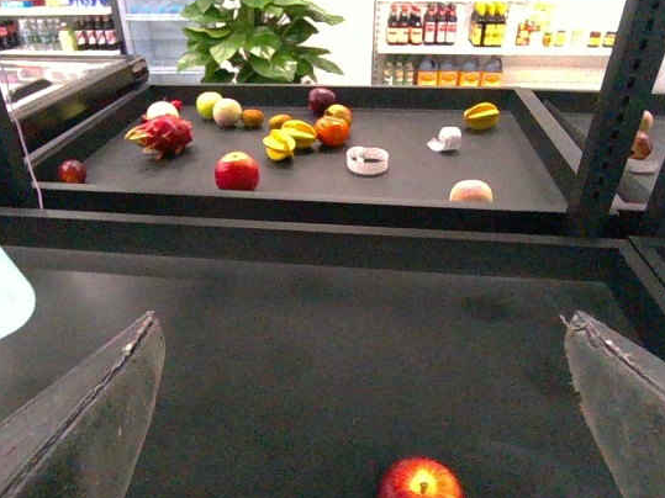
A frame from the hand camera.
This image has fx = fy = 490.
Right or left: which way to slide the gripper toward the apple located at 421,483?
right
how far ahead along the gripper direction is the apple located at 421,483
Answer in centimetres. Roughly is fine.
18 cm
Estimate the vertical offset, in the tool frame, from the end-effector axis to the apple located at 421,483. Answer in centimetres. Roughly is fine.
35 cm down
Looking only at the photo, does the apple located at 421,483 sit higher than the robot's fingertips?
no
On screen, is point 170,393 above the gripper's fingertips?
no
